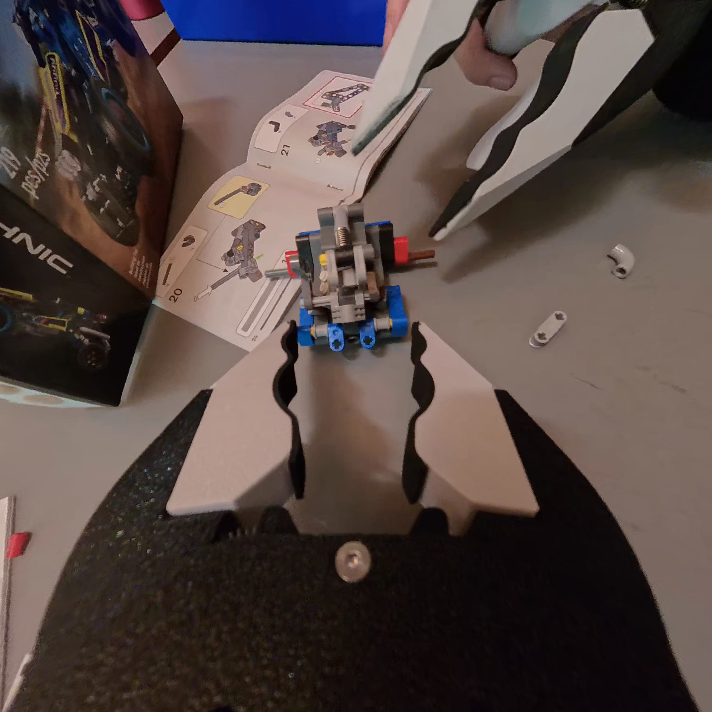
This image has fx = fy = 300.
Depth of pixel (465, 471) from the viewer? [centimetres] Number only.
6.9
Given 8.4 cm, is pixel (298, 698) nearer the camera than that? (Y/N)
Y
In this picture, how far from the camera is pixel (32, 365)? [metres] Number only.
0.124
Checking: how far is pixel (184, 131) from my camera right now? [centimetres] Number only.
26.1
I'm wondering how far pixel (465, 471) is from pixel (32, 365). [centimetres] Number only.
17.1
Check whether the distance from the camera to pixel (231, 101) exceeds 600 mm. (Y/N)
N
